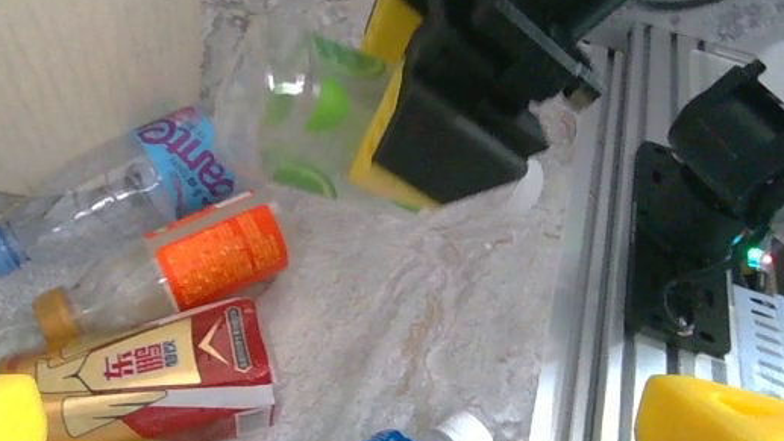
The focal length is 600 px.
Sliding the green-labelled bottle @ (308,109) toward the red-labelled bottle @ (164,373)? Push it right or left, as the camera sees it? Left.
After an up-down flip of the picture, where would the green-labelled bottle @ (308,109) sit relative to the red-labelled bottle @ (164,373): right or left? Right.
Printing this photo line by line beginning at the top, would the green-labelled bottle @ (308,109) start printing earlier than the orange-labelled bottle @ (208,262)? Yes.
